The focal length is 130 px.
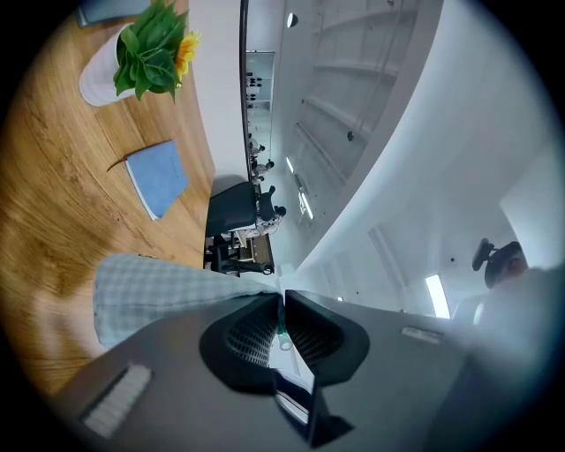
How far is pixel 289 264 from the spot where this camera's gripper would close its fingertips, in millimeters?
4582

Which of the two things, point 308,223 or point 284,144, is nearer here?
point 308,223

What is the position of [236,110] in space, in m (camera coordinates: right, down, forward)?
(-0.226, -0.559, 0.529)

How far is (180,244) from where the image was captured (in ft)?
1.139

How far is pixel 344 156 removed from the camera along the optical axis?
301.5 centimetres

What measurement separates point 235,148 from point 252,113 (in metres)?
5.572

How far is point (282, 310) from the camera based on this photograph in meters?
0.102

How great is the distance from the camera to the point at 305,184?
537.8 centimetres

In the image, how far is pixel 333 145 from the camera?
3.356 meters

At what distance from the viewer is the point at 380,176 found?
4.357 ft

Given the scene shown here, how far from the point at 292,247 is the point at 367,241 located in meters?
2.556

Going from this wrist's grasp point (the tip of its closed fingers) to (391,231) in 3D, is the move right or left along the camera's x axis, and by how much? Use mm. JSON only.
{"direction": "right", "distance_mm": 2252}

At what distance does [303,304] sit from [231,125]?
0.812m

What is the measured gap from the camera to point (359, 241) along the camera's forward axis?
10.396 ft

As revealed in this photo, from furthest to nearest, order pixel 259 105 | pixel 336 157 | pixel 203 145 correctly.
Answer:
pixel 259 105 → pixel 336 157 → pixel 203 145

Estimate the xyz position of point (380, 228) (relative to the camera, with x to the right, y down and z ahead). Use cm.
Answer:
(218.6, 11.8, 253.5)

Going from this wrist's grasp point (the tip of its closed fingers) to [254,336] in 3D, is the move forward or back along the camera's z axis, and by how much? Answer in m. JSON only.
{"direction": "back", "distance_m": 0.036}

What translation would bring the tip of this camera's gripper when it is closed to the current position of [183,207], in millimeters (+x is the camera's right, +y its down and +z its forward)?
(-335, -106, 274)

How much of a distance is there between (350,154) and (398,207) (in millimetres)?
1672

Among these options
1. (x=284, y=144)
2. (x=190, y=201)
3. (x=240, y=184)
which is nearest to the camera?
(x=190, y=201)

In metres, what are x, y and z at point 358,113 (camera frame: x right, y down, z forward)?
(1.719, -2.439, 2.216)

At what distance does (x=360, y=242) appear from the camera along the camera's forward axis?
123.56 inches

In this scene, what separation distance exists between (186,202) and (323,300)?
506 millimetres

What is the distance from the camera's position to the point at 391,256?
2.273 m

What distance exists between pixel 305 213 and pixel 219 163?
4.370 m

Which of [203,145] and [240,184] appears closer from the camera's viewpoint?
[203,145]

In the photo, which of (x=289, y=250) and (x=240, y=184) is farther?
(x=289, y=250)
